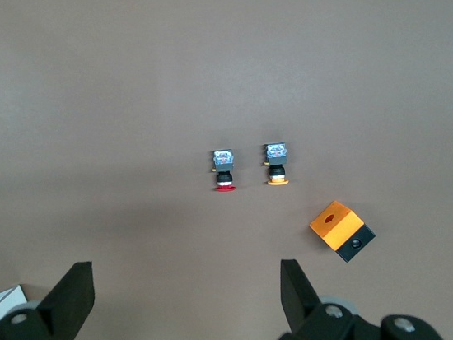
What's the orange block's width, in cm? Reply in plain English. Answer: Looks like 6.9 centimetres.
